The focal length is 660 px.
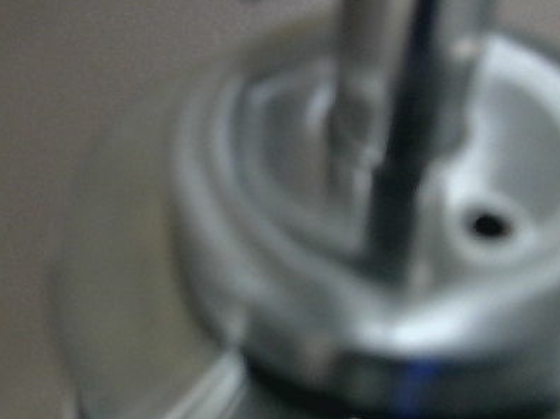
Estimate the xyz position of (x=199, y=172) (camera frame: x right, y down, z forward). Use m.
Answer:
(-0.017, -0.008, 0.139)

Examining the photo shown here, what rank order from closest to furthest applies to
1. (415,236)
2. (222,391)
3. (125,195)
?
(222,391) < (415,236) < (125,195)

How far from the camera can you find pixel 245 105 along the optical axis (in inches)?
5.85

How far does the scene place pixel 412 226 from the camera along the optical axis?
0.138 m

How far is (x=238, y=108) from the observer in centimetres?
14.8

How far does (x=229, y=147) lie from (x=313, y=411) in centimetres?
5.8

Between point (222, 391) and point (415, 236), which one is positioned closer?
point (222, 391)

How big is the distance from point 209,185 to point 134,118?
10.3 cm

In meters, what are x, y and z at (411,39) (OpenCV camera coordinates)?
(0.025, -0.032, 0.122)

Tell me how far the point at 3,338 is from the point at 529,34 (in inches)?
11.20

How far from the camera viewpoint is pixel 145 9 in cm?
26.9

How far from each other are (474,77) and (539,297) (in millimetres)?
46

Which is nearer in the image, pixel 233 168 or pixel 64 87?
pixel 233 168

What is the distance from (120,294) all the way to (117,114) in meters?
0.145

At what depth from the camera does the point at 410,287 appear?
129 millimetres

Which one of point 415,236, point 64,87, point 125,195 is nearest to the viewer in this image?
point 415,236

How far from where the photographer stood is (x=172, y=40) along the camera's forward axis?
0.902ft

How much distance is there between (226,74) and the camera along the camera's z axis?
157mm

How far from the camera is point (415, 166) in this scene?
0.466 ft

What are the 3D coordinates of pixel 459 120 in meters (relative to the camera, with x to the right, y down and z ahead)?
(0.038, -0.019, 0.140)

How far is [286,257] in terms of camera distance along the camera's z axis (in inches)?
5.09

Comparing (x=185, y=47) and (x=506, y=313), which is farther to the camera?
(x=185, y=47)

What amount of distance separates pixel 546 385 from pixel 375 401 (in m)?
0.031
